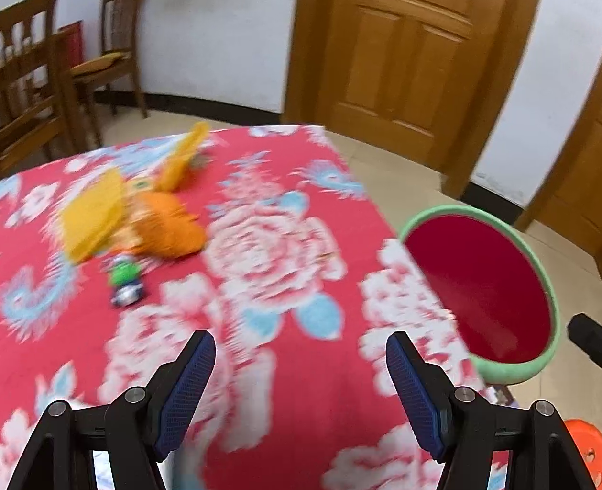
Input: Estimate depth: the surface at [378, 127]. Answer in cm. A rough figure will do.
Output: about 148 cm
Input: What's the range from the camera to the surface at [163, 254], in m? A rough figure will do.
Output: about 0.21 m
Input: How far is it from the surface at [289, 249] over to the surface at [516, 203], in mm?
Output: about 1470 mm
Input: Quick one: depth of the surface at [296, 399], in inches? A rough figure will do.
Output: about 7 in
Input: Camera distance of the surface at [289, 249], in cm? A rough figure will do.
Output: about 25 cm
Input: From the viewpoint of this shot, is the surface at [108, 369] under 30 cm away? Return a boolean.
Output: true
